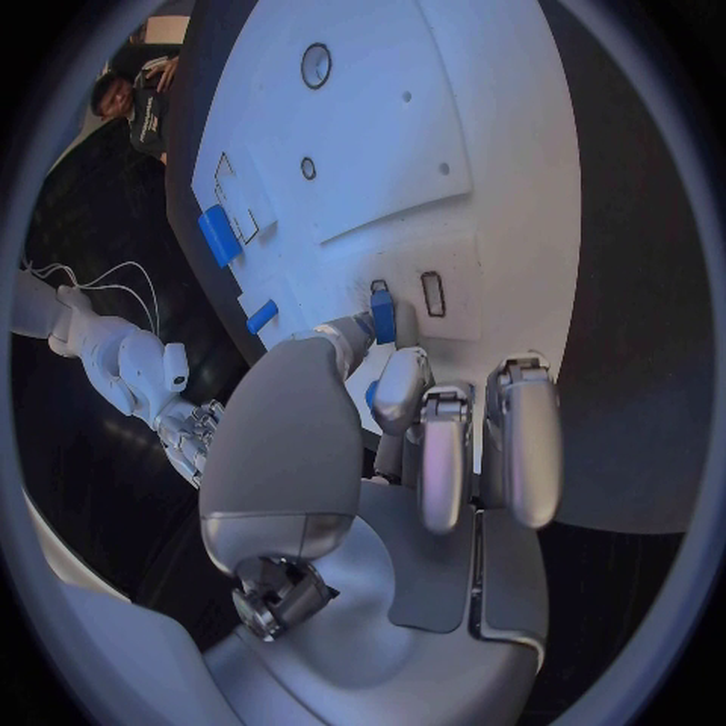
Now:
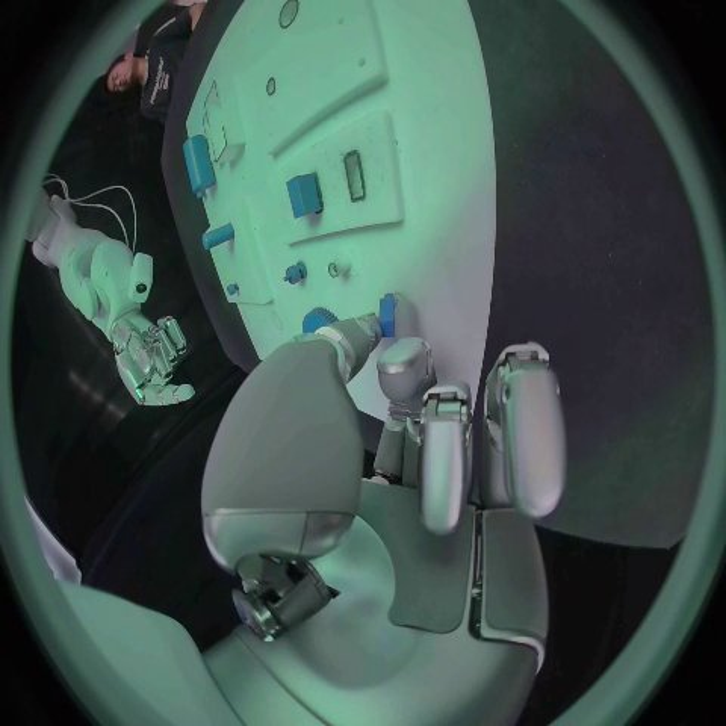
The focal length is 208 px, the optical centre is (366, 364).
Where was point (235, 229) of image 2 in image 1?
[278, 305]
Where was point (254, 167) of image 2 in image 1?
[295, 249]
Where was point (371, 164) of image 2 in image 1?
[453, 289]
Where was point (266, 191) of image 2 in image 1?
[315, 278]
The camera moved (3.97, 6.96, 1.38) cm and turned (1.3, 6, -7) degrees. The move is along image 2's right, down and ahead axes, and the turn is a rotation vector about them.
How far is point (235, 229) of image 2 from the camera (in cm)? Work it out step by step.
Same point in image 1: (278, 305)
Lens distortion: too large to triangulate
Depth by eye ≈ 21.1 cm
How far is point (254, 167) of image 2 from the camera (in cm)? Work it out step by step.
Same point in image 1: (295, 249)
Lens distortion: too large to triangulate
Depth by eye ≈ 15.4 cm
